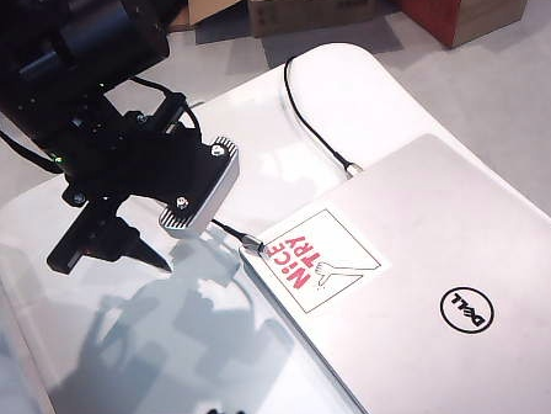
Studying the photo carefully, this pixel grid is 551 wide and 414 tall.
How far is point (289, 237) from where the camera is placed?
0.493 meters

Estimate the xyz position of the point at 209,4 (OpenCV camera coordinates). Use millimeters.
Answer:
(-210, -645, 1804)

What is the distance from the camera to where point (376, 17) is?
6.127 ft

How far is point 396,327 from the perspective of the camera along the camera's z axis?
432 millimetres

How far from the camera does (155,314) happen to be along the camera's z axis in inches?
18.82

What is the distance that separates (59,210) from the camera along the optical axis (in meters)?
0.560

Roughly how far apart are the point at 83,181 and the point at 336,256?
0.697ft

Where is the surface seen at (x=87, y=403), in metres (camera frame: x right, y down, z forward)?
(-0.146, 0.153, 0.436)

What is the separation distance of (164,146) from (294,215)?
0.151 m

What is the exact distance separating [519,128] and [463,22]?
0.391 metres

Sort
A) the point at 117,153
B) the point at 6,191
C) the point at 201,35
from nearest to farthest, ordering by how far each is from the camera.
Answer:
the point at 117,153
the point at 6,191
the point at 201,35

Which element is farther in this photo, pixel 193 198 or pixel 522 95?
pixel 522 95

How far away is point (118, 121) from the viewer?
1.294 feet

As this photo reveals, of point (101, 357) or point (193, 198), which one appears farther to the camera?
point (101, 357)

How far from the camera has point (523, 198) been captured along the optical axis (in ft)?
1.633

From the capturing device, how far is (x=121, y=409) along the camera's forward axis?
1.412 ft

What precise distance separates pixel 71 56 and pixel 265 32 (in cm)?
155.8

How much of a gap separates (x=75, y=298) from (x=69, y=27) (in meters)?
0.258

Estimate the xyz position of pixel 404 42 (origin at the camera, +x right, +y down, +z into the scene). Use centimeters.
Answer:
(40.6, -51.8, 177.5)

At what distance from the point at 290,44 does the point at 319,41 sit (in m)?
0.093

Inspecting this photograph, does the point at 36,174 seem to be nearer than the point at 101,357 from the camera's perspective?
No

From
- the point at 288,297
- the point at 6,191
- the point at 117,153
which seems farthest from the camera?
the point at 6,191

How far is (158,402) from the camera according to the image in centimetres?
43.1
